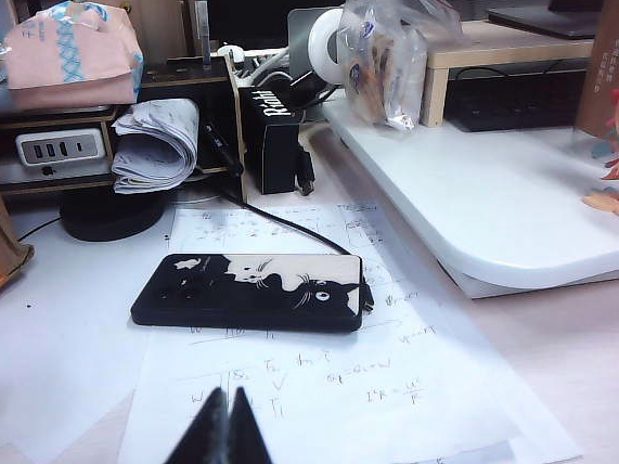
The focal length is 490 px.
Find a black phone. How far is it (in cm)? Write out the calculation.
Pixel: (227, 291)
Edge pixels: (144, 286), (364, 294)
Size in the image = sqrt((364 - 144)^2 + (294 - 286)^2) = 220 px
Physical size ≈ 16.8 cm
Depth = focal length * physical size / size in the image = 490 * 16.8 / 220 = 37.4 cm
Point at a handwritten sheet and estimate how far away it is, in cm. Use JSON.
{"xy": [396, 390], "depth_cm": 30.0}
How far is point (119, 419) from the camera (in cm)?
28.9
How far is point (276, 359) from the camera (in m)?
0.326
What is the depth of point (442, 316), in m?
0.358
